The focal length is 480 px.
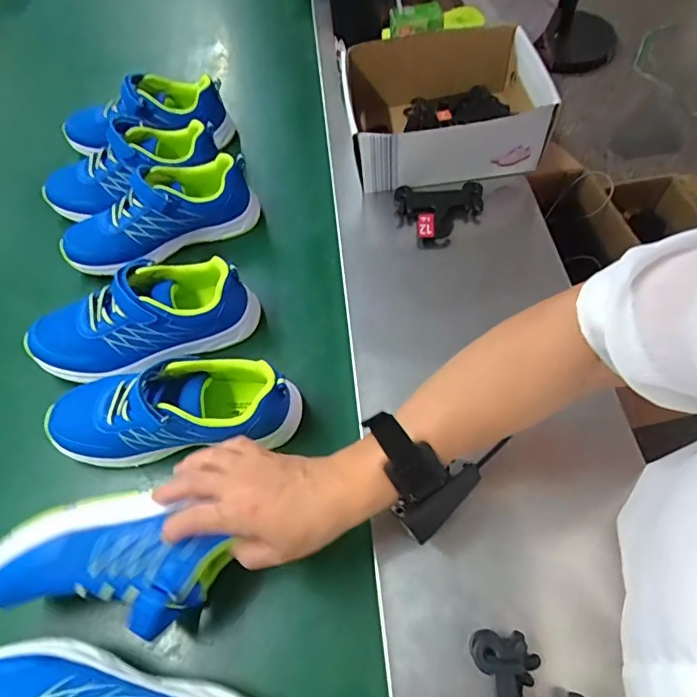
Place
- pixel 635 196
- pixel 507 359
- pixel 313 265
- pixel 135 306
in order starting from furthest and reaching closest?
1. pixel 635 196
2. pixel 313 265
3. pixel 135 306
4. pixel 507 359

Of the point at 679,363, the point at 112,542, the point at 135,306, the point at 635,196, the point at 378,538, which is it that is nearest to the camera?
the point at 679,363

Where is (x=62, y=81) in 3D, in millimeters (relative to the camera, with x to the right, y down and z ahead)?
(-781, -729, 1319)

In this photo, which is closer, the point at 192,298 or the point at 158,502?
the point at 158,502

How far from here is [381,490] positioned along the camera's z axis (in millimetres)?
331

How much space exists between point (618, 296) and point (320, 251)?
1.266ft

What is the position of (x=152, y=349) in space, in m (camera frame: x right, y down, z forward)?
(-0.204, 0.001, 0.504)

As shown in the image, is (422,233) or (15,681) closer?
(15,681)

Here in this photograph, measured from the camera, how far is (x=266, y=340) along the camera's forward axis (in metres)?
0.545

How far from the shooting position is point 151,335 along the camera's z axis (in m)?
0.496

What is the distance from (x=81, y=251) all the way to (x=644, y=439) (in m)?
0.633

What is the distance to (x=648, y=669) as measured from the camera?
26.5 centimetres

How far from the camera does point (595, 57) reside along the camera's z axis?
7.092ft

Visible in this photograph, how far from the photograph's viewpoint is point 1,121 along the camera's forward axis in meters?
1.350

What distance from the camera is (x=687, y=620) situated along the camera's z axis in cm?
24.1

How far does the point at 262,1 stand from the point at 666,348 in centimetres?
122.4

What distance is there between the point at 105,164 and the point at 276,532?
0.538 meters

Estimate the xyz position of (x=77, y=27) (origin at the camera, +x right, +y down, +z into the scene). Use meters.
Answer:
(-0.688, -0.815, 1.224)

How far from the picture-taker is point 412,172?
0.583m

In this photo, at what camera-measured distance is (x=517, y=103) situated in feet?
2.132

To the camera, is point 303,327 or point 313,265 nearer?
point 303,327

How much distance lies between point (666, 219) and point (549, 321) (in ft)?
3.935

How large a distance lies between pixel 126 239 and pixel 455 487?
468mm
